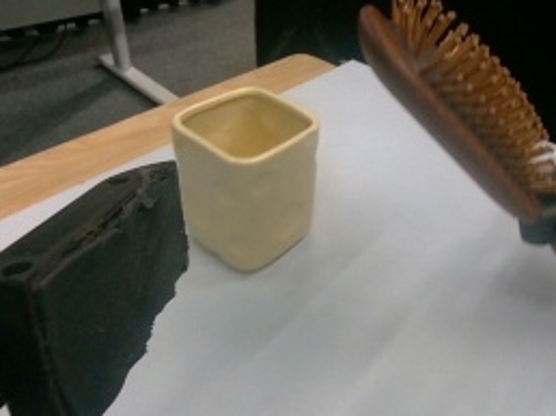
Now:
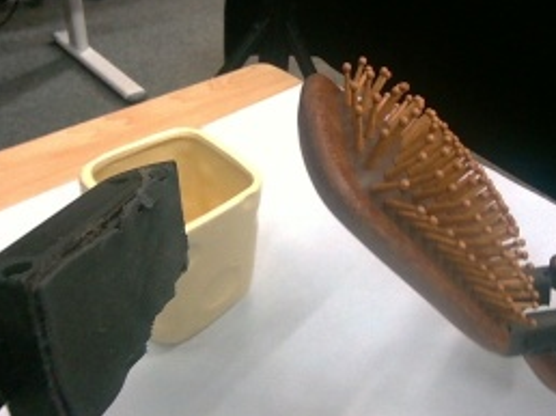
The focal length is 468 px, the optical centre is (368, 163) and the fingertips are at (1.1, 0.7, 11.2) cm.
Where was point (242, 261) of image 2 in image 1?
[306, 198]
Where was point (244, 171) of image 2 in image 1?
[303, 116]
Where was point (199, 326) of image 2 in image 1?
[272, 256]
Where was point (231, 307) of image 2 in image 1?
[299, 241]
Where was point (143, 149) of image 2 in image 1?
[217, 105]
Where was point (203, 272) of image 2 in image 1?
[273, 204]
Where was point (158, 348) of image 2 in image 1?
[237, 274]
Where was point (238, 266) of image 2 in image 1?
[302, 201]
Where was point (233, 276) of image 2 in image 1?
[299, 211]
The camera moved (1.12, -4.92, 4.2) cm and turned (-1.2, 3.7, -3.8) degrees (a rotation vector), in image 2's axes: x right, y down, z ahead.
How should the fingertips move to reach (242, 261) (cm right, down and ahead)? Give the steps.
In image 1: (306, 198)
Lens distortion: small
Without the rotation = (306, 198) rotated by (1.2, -3.7, 3.8) degrees = (273, 183)
Shift in y = 183 − 261 = -78 px
Pixels from centre = 183 − 163 = 20 px
Depth = (focal length × move down − pixels from centre × move ahead) / shift = (468 × (-4.92) − 20 × 4.2) / (-78) = (-2302.56 − 84) / (-78) = -2386.56 / (-78) = 30.6 cm
Right of the camera = (x − centre x) × depth / focal length = (242 − 368) × 30.6 / 468 = -8.2 cm
Down from the camera = (y − centre y) × depth / focal length = (261 − 163) × 30.6 / 468 = 6.4 cm
From the fingertips = (right, down, depth) − fingertips = (-8.2, 6.4, 30.6) − (1.1, 0.7, 11.2) = (-9.3, 5.7, 19.4) cm
Between the fingers? no
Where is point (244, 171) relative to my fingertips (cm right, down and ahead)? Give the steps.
In image 1: (303, 116)
Lens distortion: small
Without the rotation = (303, 116) rotated by (1.2, -3.7, 3.8) degrees = (275, 100)
Shift in y = 100 − 171 = -71 px
Pixels from centre = 100 − 163 = -63 px
Depth = (focal length × move down − pixels from centre × move ahead) / shift = (468 × (-4.92) − (-63) × 4.2) / (-71) = (-2302.56 − (-264.6)) / (-71) = -2037.96 / (-71) = 28.7 cm
Right of the camera = (x − centre x) × depth / focal length = (244 − 368) × 28.7 / 468 = -7.6 cm
Down from the camera = (y − centre y) × depth / focal length = (171 − 163) × 28.7 / 468 = 0.5 cm
From the fingertips = (right, down, depth) − fingertips = (-7.6, 0.5, 28.7) − (1.1, 0.7, 11.2) = (-8.7, -0.2, 17.5) cm
Between the fingers? no
